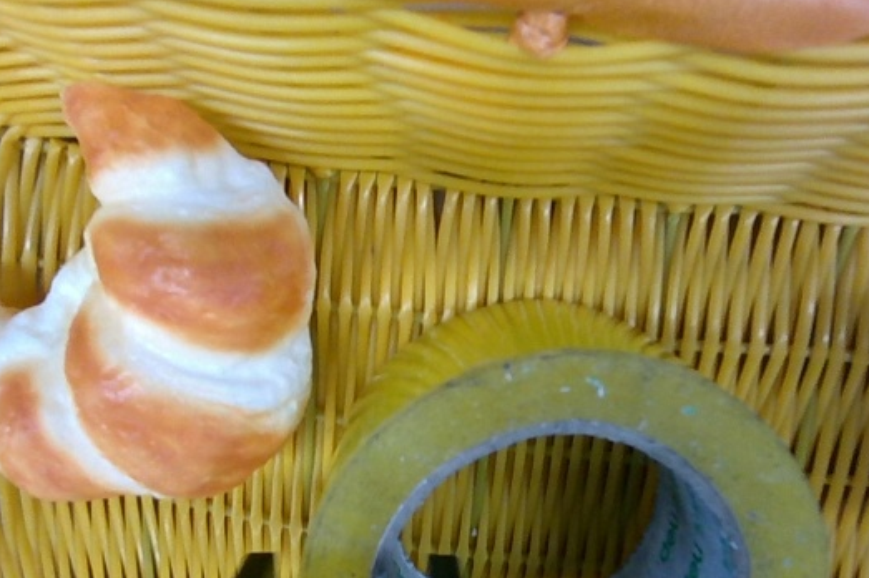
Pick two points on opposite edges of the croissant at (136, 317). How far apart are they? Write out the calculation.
Actual size ≈ 9.0 cm
Edges: (14, 483), (253, 161)
Apparent size = √((253 - 14)² + (483 - 161)²) = 401 px
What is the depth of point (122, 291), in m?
0.12
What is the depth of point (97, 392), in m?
0.13
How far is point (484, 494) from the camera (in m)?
0.19
